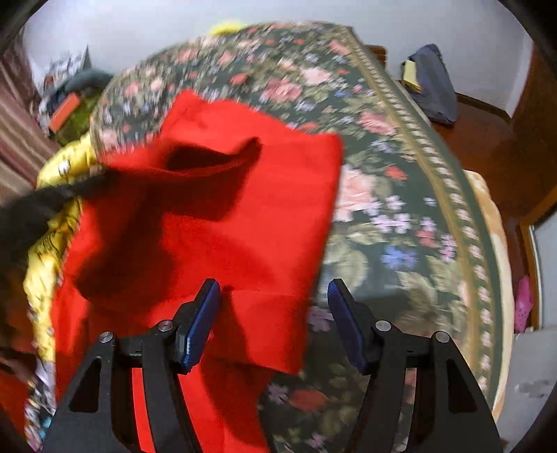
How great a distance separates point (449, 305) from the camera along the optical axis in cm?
10.4

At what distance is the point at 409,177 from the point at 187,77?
1.646ft

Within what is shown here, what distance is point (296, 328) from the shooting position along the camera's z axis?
11.7cm

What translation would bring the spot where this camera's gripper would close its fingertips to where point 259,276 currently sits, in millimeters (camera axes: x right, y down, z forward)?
(-9, -6, 10)

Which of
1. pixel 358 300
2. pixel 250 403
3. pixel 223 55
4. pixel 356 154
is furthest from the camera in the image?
pixel 223 55

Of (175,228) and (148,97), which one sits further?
(148,97)

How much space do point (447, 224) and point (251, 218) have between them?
0.532 feet

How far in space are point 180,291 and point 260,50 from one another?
41.5 centimetres

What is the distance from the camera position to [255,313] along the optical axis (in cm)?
12.1

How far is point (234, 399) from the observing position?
0.326ft

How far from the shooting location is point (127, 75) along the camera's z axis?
0.379 m

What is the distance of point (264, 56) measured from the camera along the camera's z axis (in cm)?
29.5

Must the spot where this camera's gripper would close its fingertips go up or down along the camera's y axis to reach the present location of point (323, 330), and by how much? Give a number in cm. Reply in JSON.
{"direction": "down", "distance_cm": 3.0}

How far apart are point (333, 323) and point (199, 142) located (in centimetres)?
20.7

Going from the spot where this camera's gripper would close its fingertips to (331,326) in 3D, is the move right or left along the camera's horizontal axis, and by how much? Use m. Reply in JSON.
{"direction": "right", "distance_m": 0.039}

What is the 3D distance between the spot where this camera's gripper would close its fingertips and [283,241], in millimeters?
35

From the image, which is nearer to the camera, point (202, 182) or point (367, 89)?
point (202, 182)

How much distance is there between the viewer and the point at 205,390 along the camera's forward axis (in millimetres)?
99

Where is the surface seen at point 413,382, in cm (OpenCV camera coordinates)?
(9.2, 9.8, 8.9)

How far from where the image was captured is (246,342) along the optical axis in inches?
4.42

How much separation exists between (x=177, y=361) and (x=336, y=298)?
78mm

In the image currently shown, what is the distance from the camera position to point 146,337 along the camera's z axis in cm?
6.5

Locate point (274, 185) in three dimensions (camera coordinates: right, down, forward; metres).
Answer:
(0.002, -0.036, 0.170)

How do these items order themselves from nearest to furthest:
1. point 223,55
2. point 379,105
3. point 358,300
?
1. point 358,300
2. point 379,105
3. point 223,55

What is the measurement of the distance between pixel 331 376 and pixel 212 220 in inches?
5.56

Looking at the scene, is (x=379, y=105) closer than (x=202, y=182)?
No

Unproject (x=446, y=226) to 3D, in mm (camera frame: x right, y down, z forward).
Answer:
(142, -3, 133)
